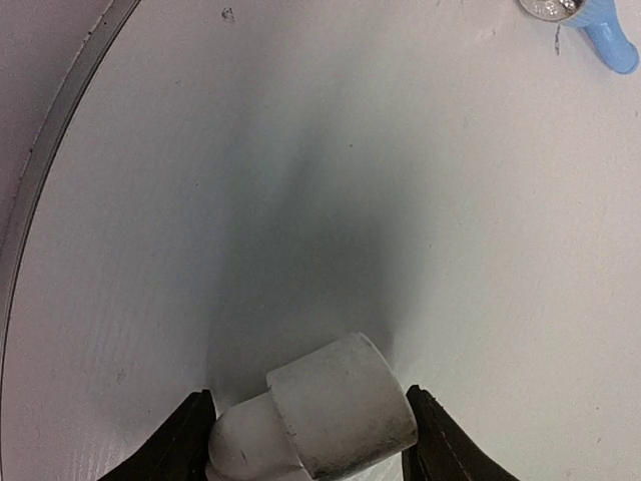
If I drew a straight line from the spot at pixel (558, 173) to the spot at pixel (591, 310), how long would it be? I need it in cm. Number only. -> 7.6
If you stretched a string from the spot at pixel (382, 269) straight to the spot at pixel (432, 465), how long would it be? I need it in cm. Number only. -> 6.1
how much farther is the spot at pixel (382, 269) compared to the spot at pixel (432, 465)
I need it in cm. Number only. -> 3.8
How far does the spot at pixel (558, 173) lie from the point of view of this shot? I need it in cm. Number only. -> 12.0
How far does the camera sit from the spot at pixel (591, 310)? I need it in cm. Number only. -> 13.2
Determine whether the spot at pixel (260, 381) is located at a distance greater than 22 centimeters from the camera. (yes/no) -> No.
